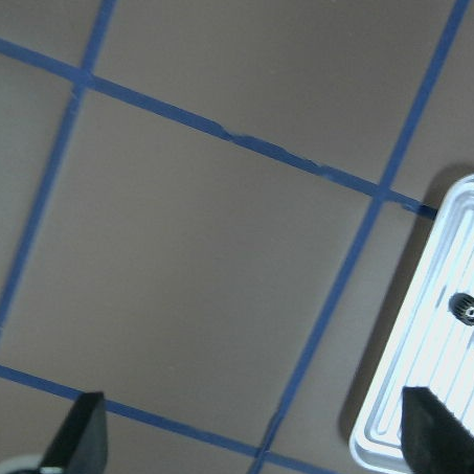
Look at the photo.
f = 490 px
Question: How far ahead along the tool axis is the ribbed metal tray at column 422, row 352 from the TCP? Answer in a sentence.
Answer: Moving straight along its axis, the tool tip reaches the level of the ribbed metal tray at column 422, row 352 after 23.3 centimeters.

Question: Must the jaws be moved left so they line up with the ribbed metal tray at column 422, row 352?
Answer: No.

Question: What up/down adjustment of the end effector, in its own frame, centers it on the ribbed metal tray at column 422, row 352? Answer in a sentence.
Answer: For the arm to point straight at the ribbed metal tray at column 422, row 352, its up/down shift in the gripper's frame is 6.9 centimeters down.

